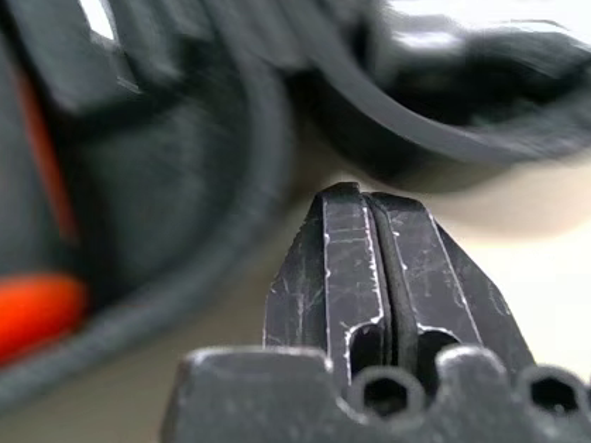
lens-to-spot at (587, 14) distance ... 3.9 inches.
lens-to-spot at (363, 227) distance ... 3.1 inches.
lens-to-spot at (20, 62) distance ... 3.9 inches.
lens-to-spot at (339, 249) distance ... 2.9 inches.
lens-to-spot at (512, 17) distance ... 3.8 inches.
